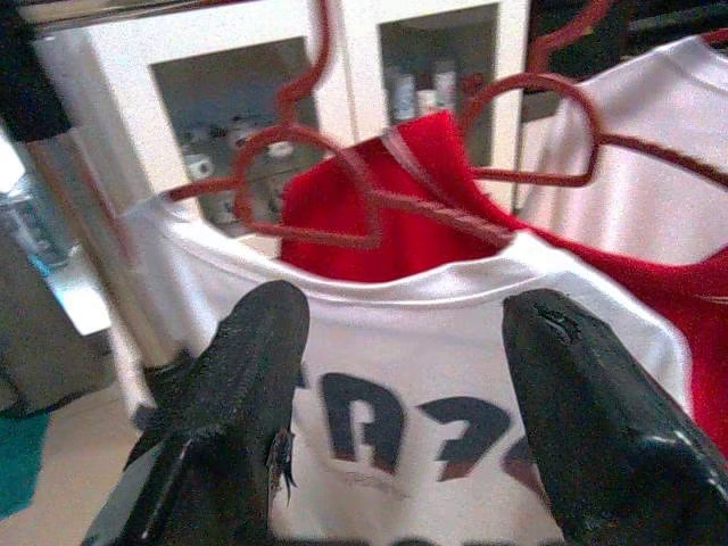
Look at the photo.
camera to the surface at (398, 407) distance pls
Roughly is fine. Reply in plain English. Around 28 cm.
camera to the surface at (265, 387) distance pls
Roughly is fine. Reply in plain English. Around 7 cm.
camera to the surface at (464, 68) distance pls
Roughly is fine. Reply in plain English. Around 90 cm.
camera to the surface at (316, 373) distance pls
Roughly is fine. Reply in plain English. Around 29 cm.
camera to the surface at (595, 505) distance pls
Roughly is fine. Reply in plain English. Around 7 cm.
